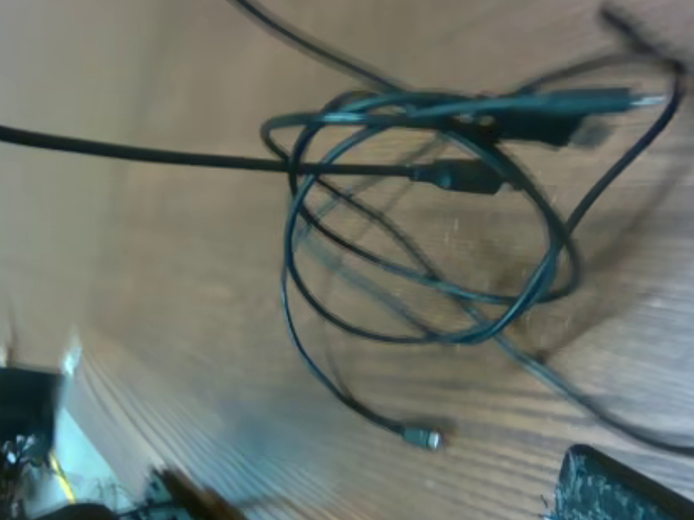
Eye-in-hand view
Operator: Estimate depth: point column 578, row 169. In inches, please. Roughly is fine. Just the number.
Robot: 12
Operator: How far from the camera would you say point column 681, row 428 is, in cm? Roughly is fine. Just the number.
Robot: 25
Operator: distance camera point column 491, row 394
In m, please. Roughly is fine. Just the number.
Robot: 0.32
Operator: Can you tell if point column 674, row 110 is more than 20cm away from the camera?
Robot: yep
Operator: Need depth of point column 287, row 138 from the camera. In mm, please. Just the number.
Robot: 544
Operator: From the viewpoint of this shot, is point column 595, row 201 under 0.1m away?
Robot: nope
